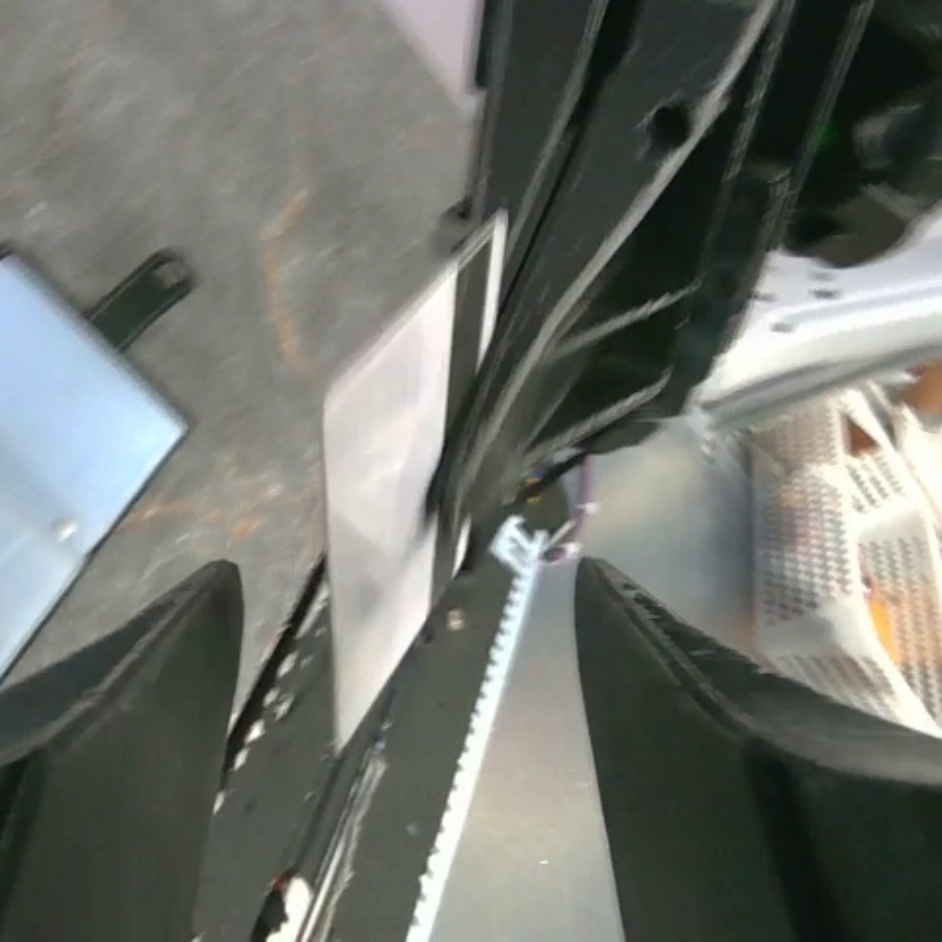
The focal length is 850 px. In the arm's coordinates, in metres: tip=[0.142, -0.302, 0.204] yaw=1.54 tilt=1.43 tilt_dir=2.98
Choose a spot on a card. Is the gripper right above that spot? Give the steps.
Card: at (385, 473)
Where the gripper would land: (404, 579)
Gap right in the image ≈ -0.021 m
Gap up in the image ≈ 0.006 m
Image right, in the arm's axes = (cos(yaw), sin(yaw)) = (cos(1.54), sin(1.54)) = (0.031, 1.000)
Image up, in the arm's axes = (-sin(yaw), cos(yaw)) = (-1.000, 0.031)
Move = gap right × image right + gap up × image up = -0.021 × (0.031, 1.000) + 0.006 × (-1.000, 0.031) = (-0.007, -0.021) m
New position = tip + move = (0.142, -0.302) + (-0.007, -0.021) = (0.135, -0.323) m
Length of the move = √((-0.007)² + (-0.021)²) = 0.022 m
Lined up (within 0.02 m)? 0.022 ≥ 0.02, so no
